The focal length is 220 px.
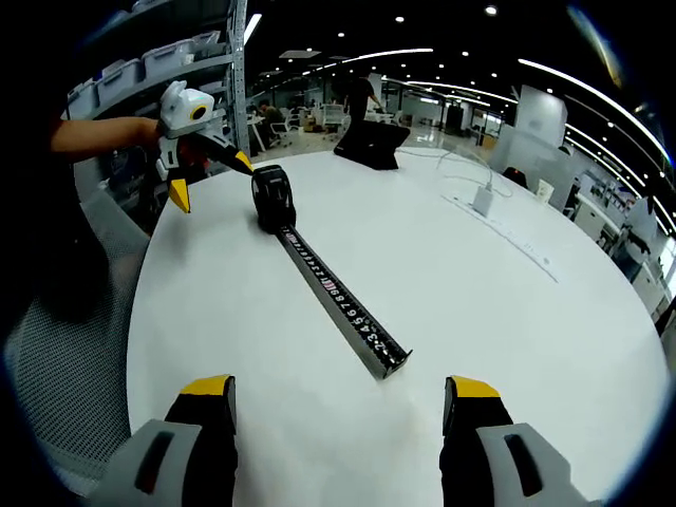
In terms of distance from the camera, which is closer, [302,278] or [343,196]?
[302,278]

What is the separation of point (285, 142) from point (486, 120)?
15.558ft

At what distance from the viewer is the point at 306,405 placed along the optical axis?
0.142 metres

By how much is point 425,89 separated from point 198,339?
20.778ft

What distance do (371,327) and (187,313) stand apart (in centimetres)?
18.8

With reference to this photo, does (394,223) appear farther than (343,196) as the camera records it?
No

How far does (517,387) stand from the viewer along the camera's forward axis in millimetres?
140

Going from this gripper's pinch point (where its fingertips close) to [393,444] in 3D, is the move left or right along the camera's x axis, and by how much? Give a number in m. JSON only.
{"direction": "right", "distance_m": 0.033}

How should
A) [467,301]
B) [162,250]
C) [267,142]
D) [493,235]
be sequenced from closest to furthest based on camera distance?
[467,301], [162,250], [493,235], [267,142]

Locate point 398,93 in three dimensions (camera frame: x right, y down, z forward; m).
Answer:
(1.435, -4.366, 4.166)

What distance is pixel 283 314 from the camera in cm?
20.3

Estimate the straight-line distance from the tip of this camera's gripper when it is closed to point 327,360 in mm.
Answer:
49

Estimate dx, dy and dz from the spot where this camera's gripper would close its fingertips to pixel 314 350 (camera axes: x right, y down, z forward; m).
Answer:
(-0.026, 0.006, 0.052)

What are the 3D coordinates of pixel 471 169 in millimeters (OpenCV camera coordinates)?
(499, -380, 689)

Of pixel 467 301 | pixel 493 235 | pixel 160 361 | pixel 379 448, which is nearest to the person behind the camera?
pixel 379 448

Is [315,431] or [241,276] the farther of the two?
[241,276]

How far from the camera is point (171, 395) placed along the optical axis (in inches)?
4.99

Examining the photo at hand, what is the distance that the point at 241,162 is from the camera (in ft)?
0.961

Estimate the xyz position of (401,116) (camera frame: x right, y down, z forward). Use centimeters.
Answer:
(152.4, -381.4, 451.3)

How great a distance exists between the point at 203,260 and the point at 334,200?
0.240m

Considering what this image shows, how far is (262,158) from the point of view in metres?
3.008

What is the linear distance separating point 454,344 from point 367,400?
9.7 cm

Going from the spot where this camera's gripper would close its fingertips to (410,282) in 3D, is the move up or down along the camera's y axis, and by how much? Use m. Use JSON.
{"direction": "up", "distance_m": 0.047}

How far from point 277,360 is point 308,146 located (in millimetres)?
4034

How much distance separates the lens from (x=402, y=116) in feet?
14.793

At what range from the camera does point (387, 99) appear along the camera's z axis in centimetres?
432.5

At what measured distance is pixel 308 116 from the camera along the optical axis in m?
4.191
